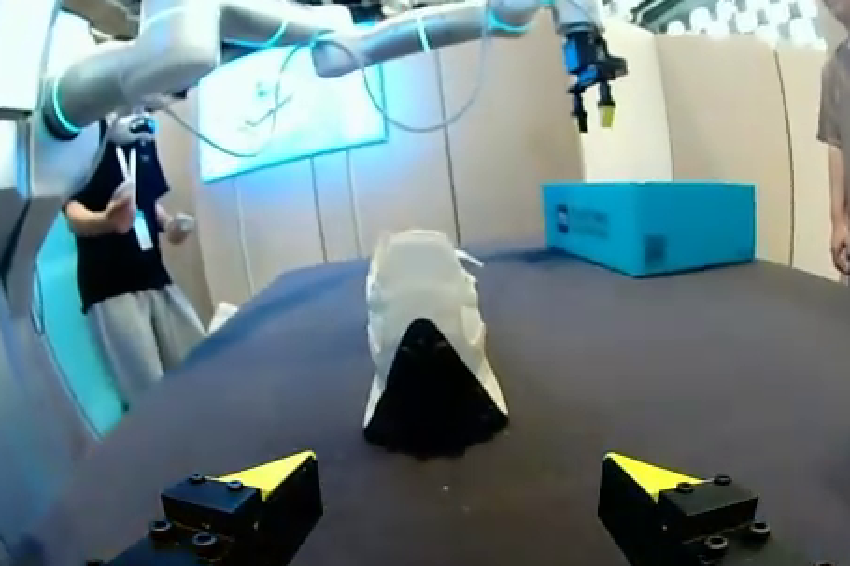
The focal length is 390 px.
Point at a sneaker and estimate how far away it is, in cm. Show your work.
Location: (425, 342)
Endpoints: (368, 339), (484, 339)
Size in pixels = 484 - 368 = 116 px
Real size: about 6.7 cm
Depth = focal length * real size / size in pixels = 390 * 6.7 / 116 = 22.5 cm
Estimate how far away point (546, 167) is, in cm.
181.1
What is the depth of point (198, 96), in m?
1.524
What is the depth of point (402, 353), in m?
0.210
